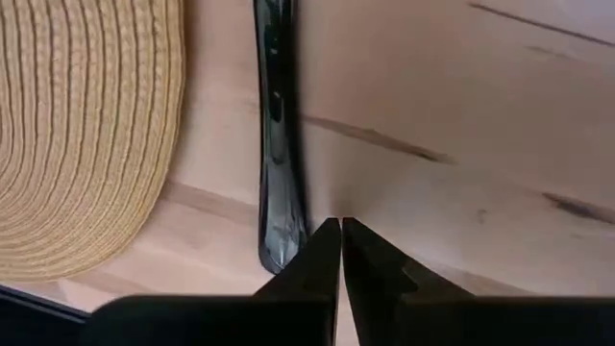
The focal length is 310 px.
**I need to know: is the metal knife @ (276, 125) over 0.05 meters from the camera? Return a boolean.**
True

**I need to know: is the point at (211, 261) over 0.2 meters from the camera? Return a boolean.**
False

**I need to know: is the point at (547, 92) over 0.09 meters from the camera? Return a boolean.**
False

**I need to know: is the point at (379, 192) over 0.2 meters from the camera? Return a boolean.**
False

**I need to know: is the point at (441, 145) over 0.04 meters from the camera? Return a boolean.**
True

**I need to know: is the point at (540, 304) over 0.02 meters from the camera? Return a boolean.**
True

